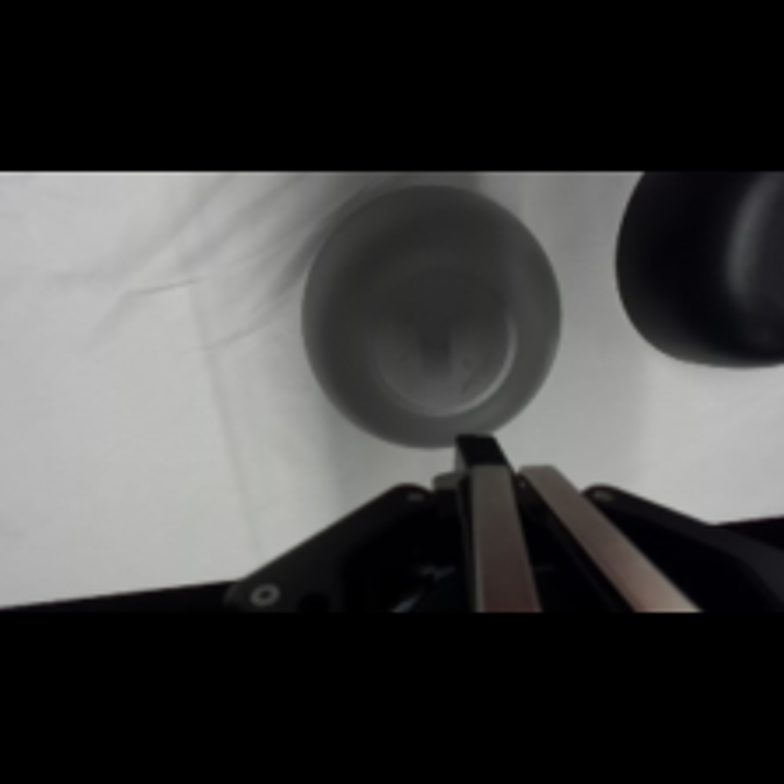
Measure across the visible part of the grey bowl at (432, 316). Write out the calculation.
Real span ≈ 15.5 cm
Edge pixels: (306, 316), (558, 316)
Span in pixels = 558 - 306 = 252 px
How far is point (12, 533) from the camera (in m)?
0.34
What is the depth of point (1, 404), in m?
0.30
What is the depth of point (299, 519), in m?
0.34
